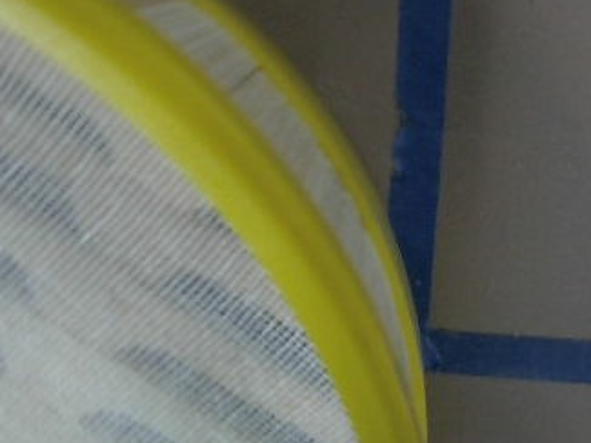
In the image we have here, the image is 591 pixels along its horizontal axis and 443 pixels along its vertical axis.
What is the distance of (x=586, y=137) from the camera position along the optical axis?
0.163 meters

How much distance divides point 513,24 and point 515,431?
87mm

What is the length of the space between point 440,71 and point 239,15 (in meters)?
0.040

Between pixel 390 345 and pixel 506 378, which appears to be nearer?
pixel 390 345

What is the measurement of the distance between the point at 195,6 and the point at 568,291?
94mm

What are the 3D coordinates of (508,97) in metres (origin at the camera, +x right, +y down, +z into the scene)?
(0.042, -0.024, 0.163)

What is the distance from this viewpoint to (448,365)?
0.591ft

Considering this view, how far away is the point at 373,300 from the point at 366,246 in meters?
0.017

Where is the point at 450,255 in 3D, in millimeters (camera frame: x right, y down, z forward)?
(32, 7, 173)

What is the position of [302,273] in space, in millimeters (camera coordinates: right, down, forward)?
(1, 7, 112)

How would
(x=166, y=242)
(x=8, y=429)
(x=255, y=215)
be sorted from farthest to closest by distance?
(x=8, y=429) → (x=166, y=242) → (x=255, y=215)

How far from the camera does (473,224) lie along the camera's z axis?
171 mm

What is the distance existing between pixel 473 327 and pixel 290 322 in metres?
0.050

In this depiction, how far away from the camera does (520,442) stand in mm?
184

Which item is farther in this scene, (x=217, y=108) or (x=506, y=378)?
(x=506, y=378)

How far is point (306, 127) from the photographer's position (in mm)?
142

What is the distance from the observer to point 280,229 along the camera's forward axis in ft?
0.366

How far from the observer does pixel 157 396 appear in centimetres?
16.3

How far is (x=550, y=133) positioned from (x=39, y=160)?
96 mm

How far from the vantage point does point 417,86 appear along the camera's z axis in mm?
164

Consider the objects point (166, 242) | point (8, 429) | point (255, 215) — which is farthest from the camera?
point (8, 429)

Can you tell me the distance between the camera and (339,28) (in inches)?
6.44

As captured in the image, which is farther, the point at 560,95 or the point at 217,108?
the point at 560,95
